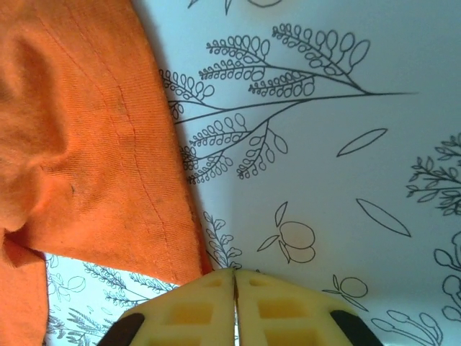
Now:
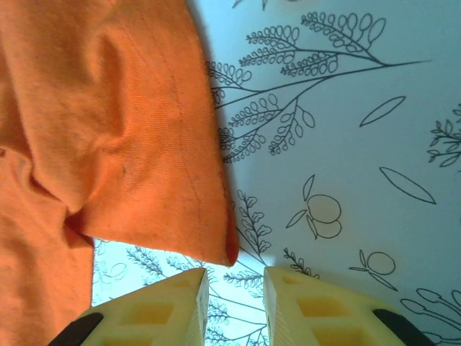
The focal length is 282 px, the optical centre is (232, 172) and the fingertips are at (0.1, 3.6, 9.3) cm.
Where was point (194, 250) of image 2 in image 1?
[165, 273]
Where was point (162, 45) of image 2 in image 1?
[102, 51]
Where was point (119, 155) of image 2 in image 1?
[64, 173]
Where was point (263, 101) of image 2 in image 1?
[229, 120]
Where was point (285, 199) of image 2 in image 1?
[256, 223]
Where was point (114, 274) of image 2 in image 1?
[72, 287]
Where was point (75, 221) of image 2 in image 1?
[19, 235]
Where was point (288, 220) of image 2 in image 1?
[259, 244]
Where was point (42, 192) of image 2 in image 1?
out of view
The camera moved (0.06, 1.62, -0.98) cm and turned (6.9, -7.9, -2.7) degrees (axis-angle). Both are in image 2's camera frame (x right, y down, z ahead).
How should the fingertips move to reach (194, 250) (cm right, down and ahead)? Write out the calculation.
Match in image 1: (165, 273)
Lens distortion: small
Corrected for the turn = (165, 273) rotated by (-6.9, 7.9, 2.7) degrees = (197, 308)
Disparity in y = 308 - 250 = 58 px
Pixels from centre = 308 - 172 = 136 px
Depth = (focal length × move down - pixels from centre × move ahead) / disparity = (282 × 1.62 - 136 × (-0.98)) / 58 = (456.84 - (-133.28)) / 58 = 590.12 / 58 = 10.2 cm
Right of the camera = (x - centre x) × depth / focal length = (194 - 232) × 10.2 / 282 = -1.4 cm
Down from the camera = (y - centre y) × depth / focal length = (250 - 172) × 10.2 / 282 = 2.8 cm
From the fingertips = (right, down, depth) - fingertips = (-1.4, 2.8, 10.2) - (0.1, 3.6, 9.3) = (-1.5, -0.8, 0.9) cm
Between the fingers? maybe
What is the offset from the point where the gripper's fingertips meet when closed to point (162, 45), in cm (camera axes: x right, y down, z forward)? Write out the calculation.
Match in image 1: (102, 51)
Lens distortion: small
Corrected for the turn = (102, 51) rotated by (-6.9, 7.9, 2.7) degrees = (155, 90)
Disparity in y = 90 - 45 = 45 px
Pixels from centre = 90 - 172 = -82 px
Depth = (focal length × move down - pixels from centre × move ahead) / disparity = (282 × 1.62 - (-82) × (-0.98)) / 45 = (456.84 - 80.36) / 45 = 376.48 / 45 = 8.4 cm
Right of the camera = (x - centre x) × depth / focal length = (162 - 232) × 8.4 / 282 = -2.1 cm
Down from the camera = (y - centre y) × depth / focal length = (45 - 172) × 8.4 / 282 = -3.8 cm
From the fingertips = (right, down, depth) - fingertips = (-2.1, -3.8, 8.4) - (0.1, 3.6, 9.3) = (-2.2, -7.4, -0.9) cm
Between the fingers? no
